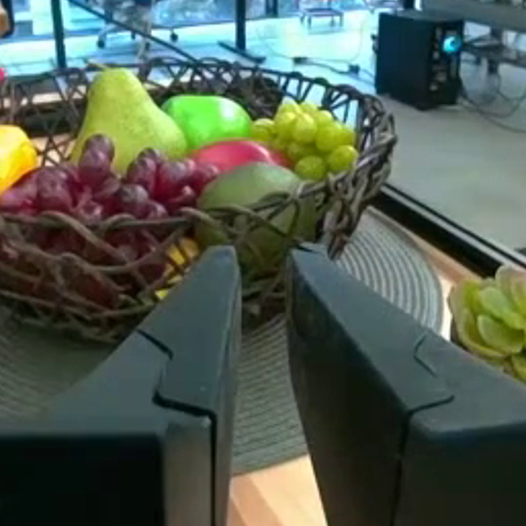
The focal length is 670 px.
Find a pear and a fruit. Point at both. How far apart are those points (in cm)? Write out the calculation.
Pear: at (123, 115), depth ≈ 44.1 cm
Fruit: at (209, 115), depth ≈ 49.5 cm
Offset across the image ≈ 5.6 cm
Depth offset = 49.5 - 44.1 = 5.4 cm
Straight-line distance = √(offset across the image² + depth offset²) = √(5.6² + 5.4²) = 7.8 cm
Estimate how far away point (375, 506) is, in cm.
6.7
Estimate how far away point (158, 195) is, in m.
0.371
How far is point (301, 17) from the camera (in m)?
5.014
